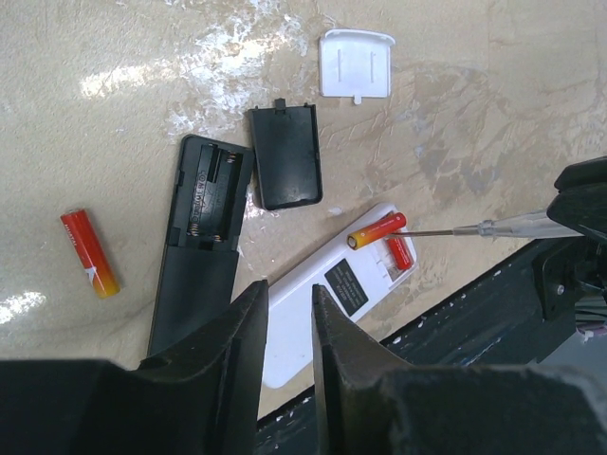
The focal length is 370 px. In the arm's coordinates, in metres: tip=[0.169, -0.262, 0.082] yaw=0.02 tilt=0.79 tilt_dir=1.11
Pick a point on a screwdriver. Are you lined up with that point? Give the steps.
Screwdriver: pixel (534, 225)
Where the gripper would land if lowered straight down: (239, 254)
Gap right in the image ≈ 0.111 m
Gap up in the image ≈ 0.025 m
Image right, in the arm's axes = (cos(yaw), sin(yaw)) = (cos(0.02), sin(0.02)) = (1.000, 0.020)
Image up, in the arm's axes = (-sin(yaw), cos(yaw)) = (-0.020, 1.000)
Move = gap right × image right + gap up × image up = 0.111 × (1.000, 0.020) + 0.025 × (-0.020, 1.000) = (0.111, 0.027) m
Target = tip + move = (0.169, -0.262) + (0.111, 0.027) = (0.280, -0.235) m
Length of the move = √(0.111² + 0.027²) = 0.114 m
Lined up (within 0.02 m)? 0.114 ≥ 0.02, so no
